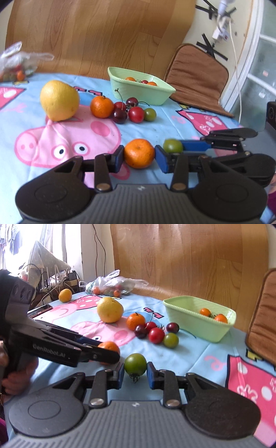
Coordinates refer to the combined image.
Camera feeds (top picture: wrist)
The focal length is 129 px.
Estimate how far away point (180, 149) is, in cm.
17.1
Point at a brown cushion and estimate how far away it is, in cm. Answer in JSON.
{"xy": [196, 76], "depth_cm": 52.3}
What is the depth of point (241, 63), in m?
0.527
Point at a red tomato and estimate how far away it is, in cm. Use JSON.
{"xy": [136, 114], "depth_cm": 22.4}
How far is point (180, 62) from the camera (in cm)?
47.5
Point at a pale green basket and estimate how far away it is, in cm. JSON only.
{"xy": [141, 86], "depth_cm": 27.9}
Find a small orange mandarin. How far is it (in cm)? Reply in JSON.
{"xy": [139, 153], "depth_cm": 13.4}
